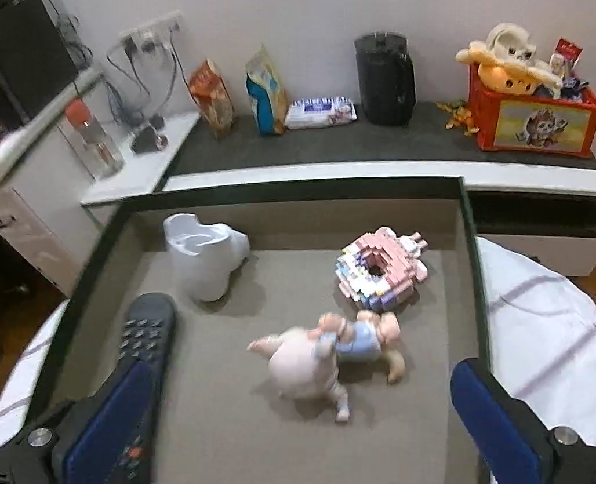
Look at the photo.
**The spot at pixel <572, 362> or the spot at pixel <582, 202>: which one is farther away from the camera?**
spot at pixel <582, 202>

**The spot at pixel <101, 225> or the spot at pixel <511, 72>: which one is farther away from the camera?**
spot at pixel <101, 225>

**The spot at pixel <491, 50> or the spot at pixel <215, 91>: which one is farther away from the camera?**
spot at pixel <215, 91>

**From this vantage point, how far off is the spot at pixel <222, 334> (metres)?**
0.246

